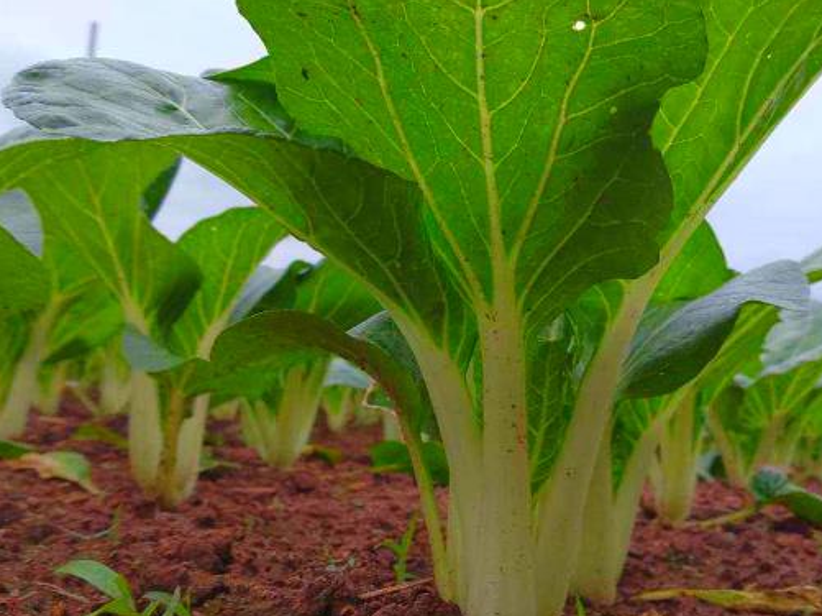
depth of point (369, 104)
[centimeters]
It's about 41.2 cm away.
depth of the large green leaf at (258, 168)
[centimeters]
It's about 42.6 cm away.
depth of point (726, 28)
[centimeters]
It's about 43.1 cm away.
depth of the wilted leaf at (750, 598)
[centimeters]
It's about 53.5 cm away.
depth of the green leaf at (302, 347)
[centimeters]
It's about 48.9 cm away.
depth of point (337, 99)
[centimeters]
It's about 41.5 cm away.
